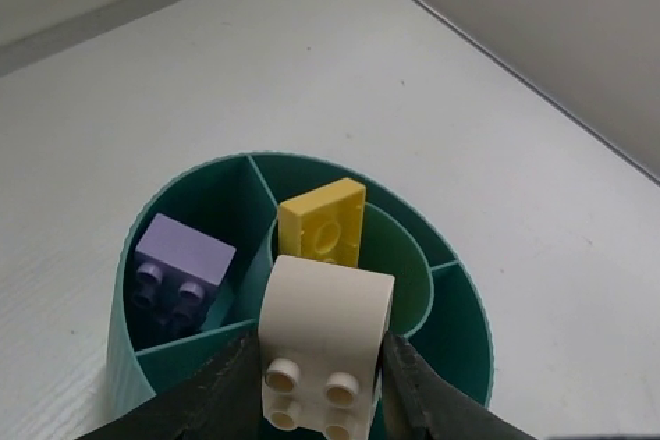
- Would a hand coming straight in from the right edge of the frame pass the long yellow lego at (319, 222)'s horizontal position before reaching the purple brick at (184, 263)'s?
- Yes
- If a robot that mixes up left and right were told to grab the one on the left in this view, which of the purple brick at (184, 263) or the long yellow lego at (319, 222) would it grab?
- The long yellow lego
